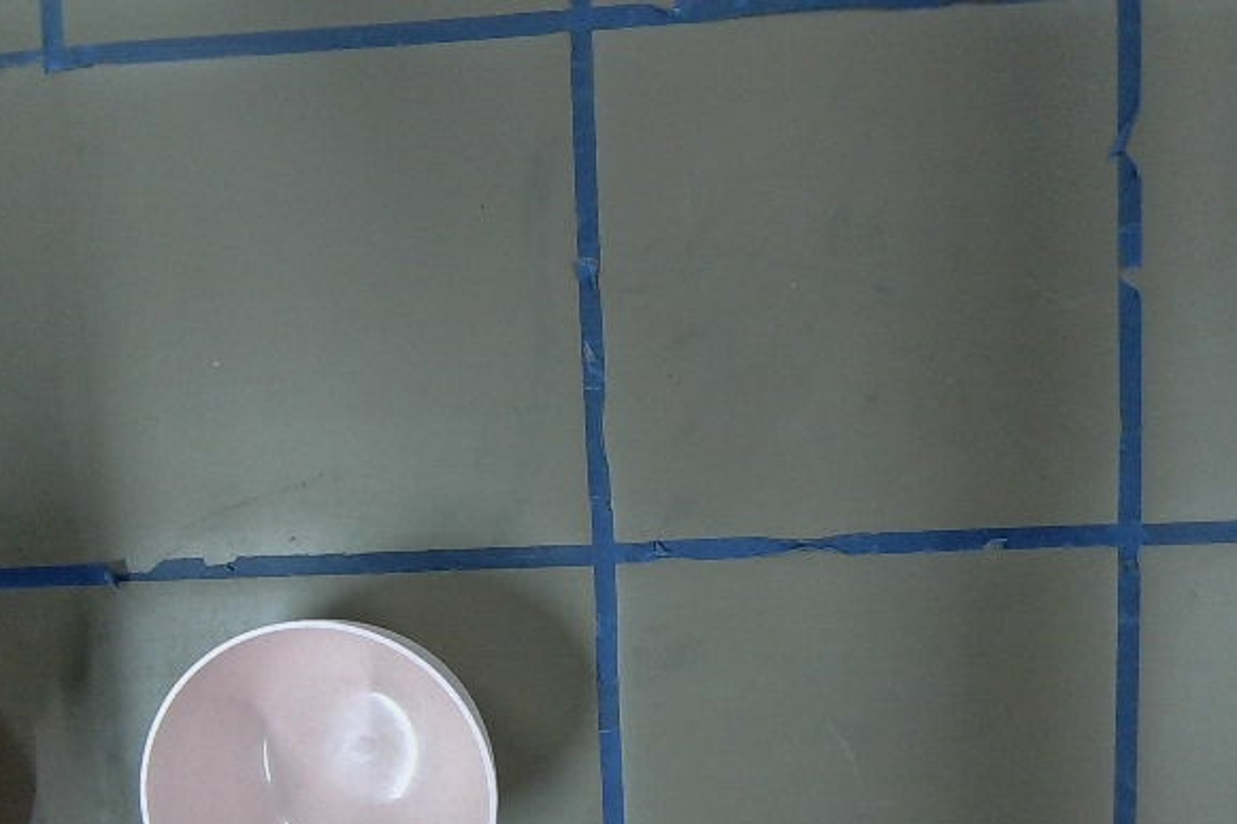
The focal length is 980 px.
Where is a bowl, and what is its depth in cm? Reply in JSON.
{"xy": [311, 739], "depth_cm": 46.7}
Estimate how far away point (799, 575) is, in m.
0.45
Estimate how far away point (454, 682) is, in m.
0.41
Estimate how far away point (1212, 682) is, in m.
0.44
